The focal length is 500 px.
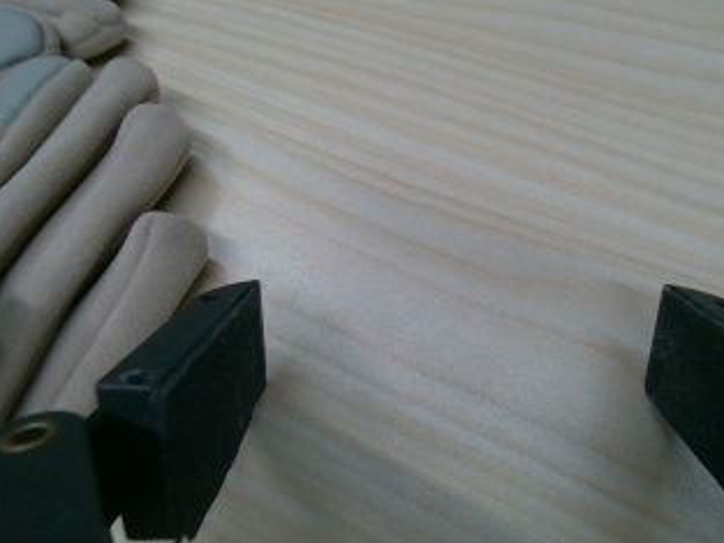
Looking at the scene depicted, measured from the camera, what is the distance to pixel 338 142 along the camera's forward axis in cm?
13.6

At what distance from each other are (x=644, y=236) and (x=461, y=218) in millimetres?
44

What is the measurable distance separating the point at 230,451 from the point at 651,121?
0.132 m

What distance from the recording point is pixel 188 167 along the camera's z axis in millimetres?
136

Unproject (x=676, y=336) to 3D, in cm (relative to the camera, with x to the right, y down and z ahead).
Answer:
(5.1, 1.0, 7.7)

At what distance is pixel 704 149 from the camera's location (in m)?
0.125

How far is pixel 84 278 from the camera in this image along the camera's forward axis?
4.65 inches

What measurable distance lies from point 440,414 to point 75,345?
0.079m

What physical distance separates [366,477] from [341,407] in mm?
14

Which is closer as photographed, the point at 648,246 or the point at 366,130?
the point at 648,246

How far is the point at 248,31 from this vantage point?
162mm

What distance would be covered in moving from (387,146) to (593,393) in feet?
0.261

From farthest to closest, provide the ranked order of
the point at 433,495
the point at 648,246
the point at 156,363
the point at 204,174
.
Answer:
the point at 204,174 > the point at 648,246 > the point at 433,495 > the point at 156,363

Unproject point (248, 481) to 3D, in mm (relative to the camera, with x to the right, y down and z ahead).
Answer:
(-21, 40, 98)

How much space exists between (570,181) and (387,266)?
5.2 centimetres

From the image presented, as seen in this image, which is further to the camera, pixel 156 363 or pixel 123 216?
pixel 123 216

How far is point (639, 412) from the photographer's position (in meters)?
0.096

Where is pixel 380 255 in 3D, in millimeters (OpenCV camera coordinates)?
(5, -4, 119)

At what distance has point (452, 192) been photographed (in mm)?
125

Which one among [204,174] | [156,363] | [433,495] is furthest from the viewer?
[204,174]

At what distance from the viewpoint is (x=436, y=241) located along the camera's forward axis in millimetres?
119

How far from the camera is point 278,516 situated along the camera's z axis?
0.309 ft

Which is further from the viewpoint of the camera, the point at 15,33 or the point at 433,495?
the point at 15,33
